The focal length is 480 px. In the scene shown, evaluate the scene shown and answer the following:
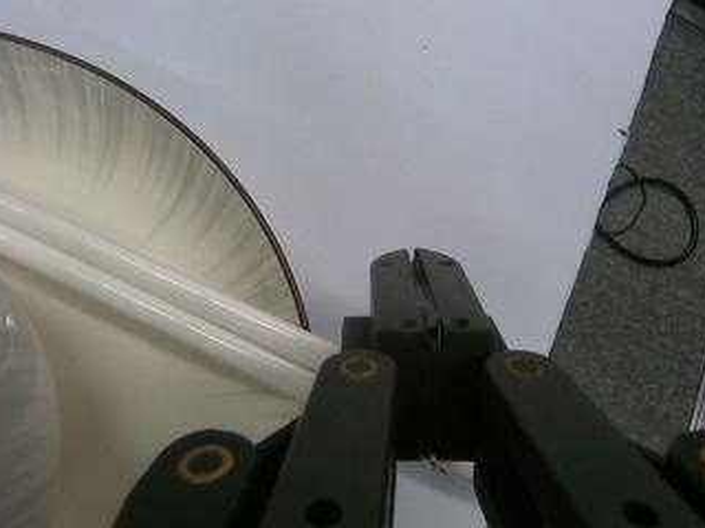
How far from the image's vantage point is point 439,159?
155 mm

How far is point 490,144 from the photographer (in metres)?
0.158

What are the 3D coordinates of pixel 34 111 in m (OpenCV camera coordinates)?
(-0.079, -0.038, 0.121)

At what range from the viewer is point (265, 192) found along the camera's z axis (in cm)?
14.6

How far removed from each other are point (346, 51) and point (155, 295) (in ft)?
0.319

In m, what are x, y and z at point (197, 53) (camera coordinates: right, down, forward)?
(-0.048, -0.065, 0.150)

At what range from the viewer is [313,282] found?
14.3 centimetres

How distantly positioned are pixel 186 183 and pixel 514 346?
0.349 ft

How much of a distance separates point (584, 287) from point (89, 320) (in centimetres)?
89.2

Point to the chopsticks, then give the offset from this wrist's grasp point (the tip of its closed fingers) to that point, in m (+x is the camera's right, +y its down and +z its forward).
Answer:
(126, 273), offset (-0.070, -0.004, 0.011)

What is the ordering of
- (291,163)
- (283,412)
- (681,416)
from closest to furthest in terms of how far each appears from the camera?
(283,412) < (291,163) < (681,416)

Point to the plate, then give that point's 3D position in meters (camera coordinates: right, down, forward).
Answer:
(71, 166), at (-0.073, -0.025, 0.126)

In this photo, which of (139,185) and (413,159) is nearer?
(139,185)

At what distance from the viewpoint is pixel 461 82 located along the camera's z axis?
0.160 m

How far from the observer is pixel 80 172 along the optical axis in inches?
4.98

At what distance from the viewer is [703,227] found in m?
0.918

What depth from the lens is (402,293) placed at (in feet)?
0.297

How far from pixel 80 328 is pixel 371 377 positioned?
0.091 metres

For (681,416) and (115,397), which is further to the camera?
(681,416)
